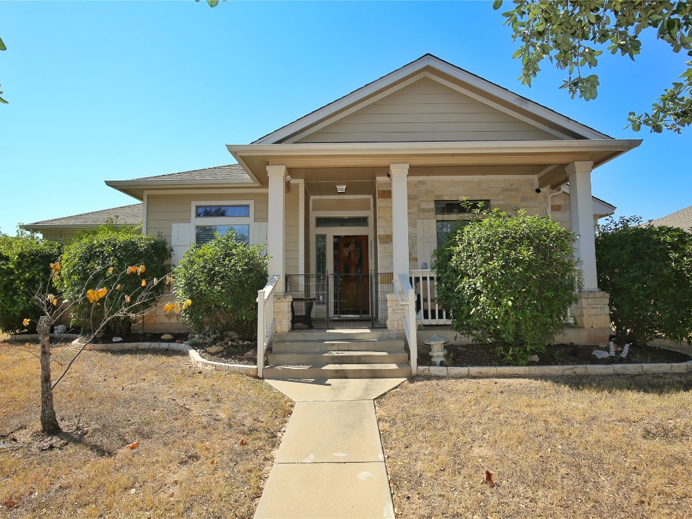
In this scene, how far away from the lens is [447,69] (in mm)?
8026

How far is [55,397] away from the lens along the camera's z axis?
4.58m

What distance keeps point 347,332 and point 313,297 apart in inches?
98.5

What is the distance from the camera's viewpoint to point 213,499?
271cm

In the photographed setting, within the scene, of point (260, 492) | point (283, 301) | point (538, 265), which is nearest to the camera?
point (260, 492)

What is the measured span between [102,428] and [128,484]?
1.22m

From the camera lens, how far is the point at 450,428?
3872 mm

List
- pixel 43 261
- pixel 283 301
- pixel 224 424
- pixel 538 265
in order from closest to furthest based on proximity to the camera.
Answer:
pixel 224 424
pixel 538 265
pixel 283 301
pixel 43 261

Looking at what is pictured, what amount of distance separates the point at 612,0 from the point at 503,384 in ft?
13.7

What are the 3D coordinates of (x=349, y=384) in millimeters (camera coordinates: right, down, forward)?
(47, 1655, 5459)

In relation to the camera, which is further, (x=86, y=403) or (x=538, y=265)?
(x=538, y=265)

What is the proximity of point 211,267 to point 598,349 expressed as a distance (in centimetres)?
657

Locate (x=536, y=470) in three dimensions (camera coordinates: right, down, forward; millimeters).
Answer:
(1411, 1567, 3069)

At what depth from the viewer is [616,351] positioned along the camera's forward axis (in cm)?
663

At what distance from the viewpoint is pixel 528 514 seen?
2.56 meters

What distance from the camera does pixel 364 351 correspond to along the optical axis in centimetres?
643

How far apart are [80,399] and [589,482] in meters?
4.98

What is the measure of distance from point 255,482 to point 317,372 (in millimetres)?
2850

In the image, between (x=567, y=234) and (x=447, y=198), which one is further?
(x=447, y=198)

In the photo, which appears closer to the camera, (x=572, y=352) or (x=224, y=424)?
(x=224, y=424)

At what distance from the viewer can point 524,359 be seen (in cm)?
601

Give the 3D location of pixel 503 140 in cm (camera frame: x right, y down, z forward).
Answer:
(288, -217, 754)

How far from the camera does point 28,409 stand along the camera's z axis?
166 inches
